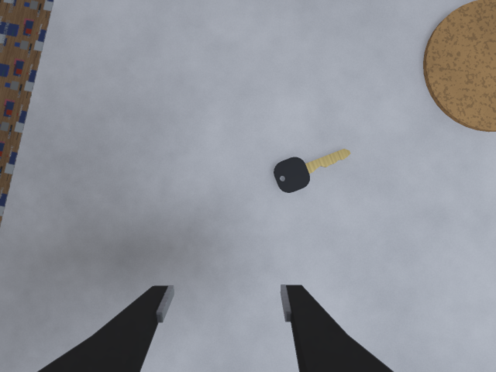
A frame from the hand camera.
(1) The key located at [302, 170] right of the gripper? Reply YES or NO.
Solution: YES
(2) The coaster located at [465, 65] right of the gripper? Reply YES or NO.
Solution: YES
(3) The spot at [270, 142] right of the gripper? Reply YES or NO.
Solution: YES
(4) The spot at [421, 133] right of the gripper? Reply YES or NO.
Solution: YES
